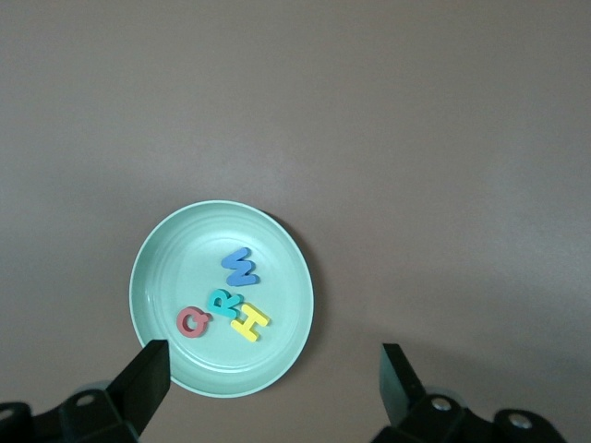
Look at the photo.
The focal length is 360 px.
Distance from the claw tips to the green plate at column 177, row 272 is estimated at 25.9 cm.
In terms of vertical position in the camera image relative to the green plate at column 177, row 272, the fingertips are further down.
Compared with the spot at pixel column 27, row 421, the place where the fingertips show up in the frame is higher.
